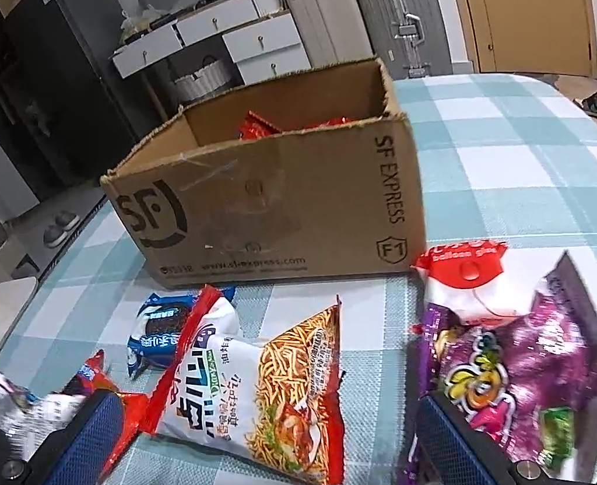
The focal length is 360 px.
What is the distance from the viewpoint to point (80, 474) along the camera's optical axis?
64 millimetres

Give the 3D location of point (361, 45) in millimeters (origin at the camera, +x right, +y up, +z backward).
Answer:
(301, 915, -1453)

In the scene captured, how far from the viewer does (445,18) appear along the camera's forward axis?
1.653m

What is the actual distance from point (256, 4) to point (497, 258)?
170.3 cm

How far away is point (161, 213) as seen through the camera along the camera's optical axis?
0.223 metres

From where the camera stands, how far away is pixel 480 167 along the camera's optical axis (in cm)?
28.9

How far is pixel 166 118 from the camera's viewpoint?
1.981 meters

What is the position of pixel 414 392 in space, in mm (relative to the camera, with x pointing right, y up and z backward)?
(59, -71, -158)

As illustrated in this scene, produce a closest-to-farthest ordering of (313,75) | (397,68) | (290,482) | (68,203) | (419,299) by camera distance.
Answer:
1. (290,482)
2. (419,299)
3. (313,75)
4. (397,68)
5. (68,203)

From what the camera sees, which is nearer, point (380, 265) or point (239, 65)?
point (380, 265)

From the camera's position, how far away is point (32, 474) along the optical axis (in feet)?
0.165

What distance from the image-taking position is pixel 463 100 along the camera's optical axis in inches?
16.24

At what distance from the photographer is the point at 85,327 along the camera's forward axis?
282 millimetres

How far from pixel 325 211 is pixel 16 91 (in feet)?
8.938

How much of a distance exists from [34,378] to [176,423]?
0.219 metres

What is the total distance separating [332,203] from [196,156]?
0.079 m

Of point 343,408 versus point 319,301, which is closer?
point 343,408

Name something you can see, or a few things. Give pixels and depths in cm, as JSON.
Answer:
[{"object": "purple candy bag", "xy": [521, 376], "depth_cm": 10.6}, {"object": "red-and-white packet", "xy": [469, 283], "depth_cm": 17.3}, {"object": "noodle bag", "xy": [259, 388], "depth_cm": 14.1}]
